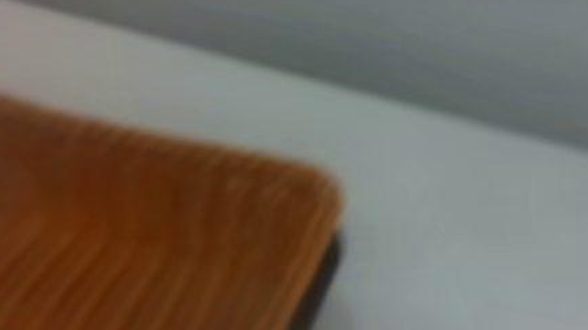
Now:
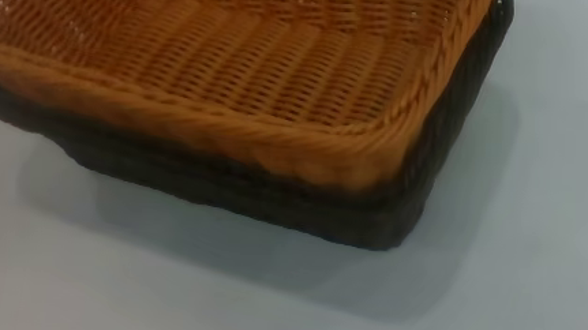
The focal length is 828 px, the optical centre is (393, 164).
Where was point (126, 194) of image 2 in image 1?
out of view
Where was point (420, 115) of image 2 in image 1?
out of view
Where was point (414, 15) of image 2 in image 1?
[251, 245]
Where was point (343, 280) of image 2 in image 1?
out of view
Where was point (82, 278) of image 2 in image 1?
out of view
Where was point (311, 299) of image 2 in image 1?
out of view
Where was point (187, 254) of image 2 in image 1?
out of view
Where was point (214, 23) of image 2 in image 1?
[59, 244]
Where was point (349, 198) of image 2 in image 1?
out of view
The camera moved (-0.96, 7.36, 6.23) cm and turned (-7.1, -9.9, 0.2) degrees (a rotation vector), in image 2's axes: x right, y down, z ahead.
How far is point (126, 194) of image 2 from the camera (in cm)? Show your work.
Same point in image 1: out of view, so can't triangulate
Depth ≈ 48.3 cm
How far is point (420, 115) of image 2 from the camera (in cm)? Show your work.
Same point in image 1: out of view, so can't triangulate
Depth ≈ 34.7 cm
